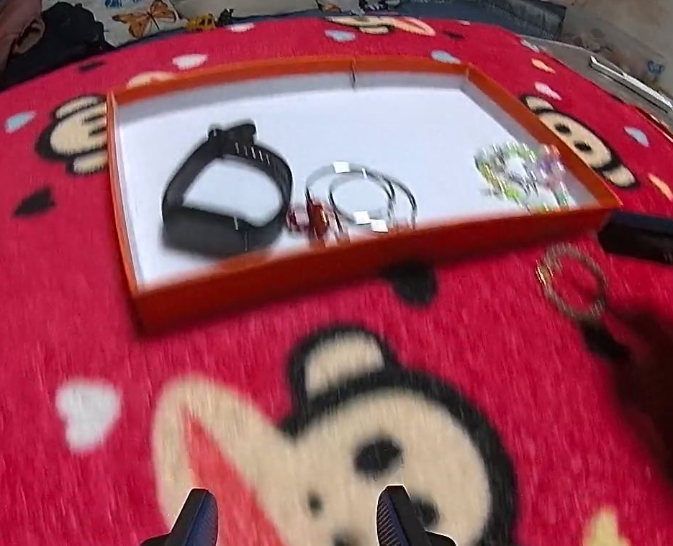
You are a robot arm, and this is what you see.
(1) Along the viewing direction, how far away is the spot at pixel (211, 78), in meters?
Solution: Maybe 0.294m.
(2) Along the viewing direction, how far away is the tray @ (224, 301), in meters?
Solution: Maybe 0.185m.
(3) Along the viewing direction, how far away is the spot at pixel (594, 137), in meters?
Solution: Maybe 0.379m.
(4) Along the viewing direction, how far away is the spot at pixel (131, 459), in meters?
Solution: Maybe 0.144m.
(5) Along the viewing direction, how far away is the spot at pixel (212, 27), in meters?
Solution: Maybe 1.313m.
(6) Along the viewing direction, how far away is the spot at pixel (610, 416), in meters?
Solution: Maybe 0.182m.
